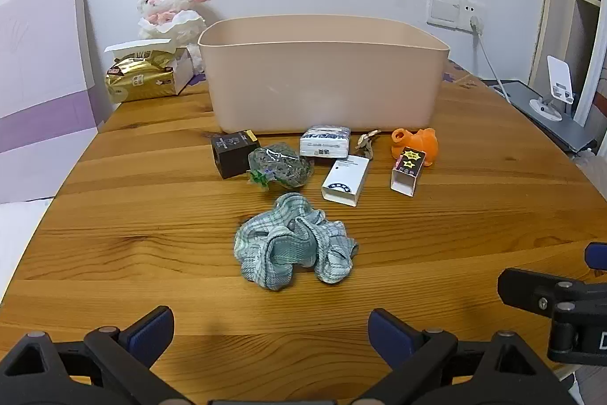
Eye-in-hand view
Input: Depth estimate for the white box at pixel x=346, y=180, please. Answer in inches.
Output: 11.7 in.
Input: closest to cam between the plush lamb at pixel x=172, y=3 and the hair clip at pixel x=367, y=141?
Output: The hair clip.
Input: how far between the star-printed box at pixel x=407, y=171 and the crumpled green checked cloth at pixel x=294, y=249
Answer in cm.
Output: 15.1 cm.
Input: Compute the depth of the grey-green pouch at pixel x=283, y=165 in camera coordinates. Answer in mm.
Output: 296 mm.
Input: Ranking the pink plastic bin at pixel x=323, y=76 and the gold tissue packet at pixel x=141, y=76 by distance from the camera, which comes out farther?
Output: The gold tissue packet.
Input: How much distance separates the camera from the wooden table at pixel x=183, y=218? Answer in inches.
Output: 11.6 in.
